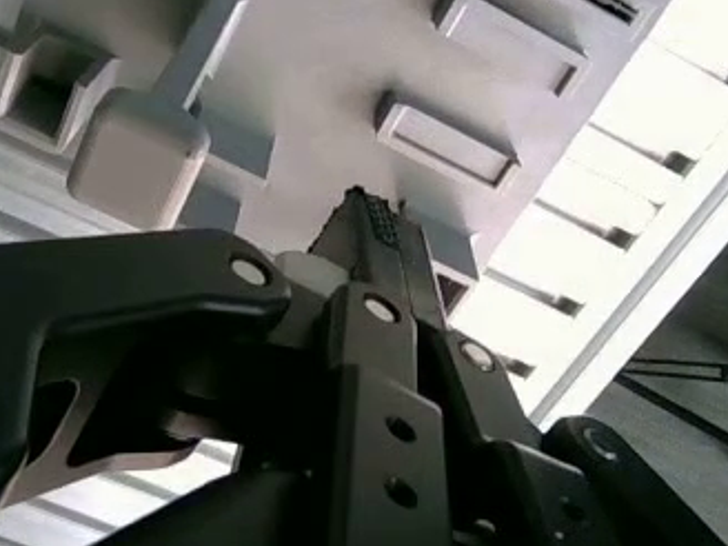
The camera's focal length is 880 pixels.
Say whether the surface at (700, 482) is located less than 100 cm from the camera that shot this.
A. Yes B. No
B.
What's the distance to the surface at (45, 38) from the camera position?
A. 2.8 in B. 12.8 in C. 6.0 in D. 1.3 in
B.
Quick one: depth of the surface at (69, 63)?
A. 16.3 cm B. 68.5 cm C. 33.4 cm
C.
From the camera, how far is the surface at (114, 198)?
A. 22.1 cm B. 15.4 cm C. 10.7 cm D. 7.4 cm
A.
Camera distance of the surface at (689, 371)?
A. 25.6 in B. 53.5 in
B.
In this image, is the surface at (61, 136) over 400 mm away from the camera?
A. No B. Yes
A.
